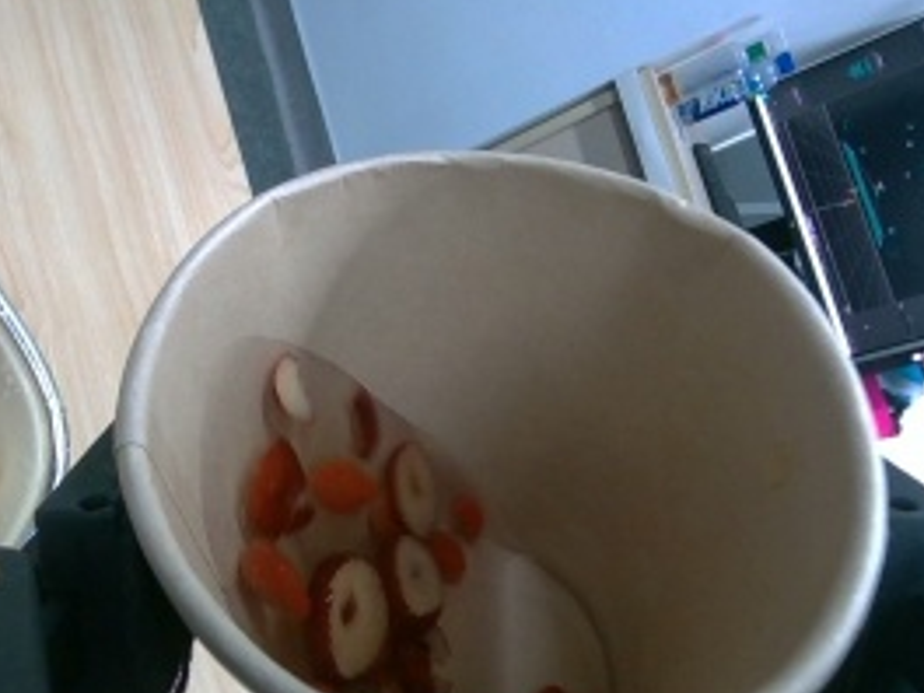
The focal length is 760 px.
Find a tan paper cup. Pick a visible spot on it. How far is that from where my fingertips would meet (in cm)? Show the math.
Where the fingertips would meet: pixel (449, 432), depth ≈ 11.2 cm
Tan paper cup: pixel (568, 323), depth ≈ 11.9 cm
Ahead = object depth - fingertip depth = 11.9 - 11.2 = 0.7 cm
Right of the fingertips ≈ 1.9 cm
Down from the fingertips ≈ -1.6 cm
Distance = √(ahead² + right² + down²) = √(0.7² + 1.9² + (-1.6)²) = 2.6 cm
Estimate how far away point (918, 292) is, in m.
1.566
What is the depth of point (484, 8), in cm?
146.5
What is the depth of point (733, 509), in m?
0.092
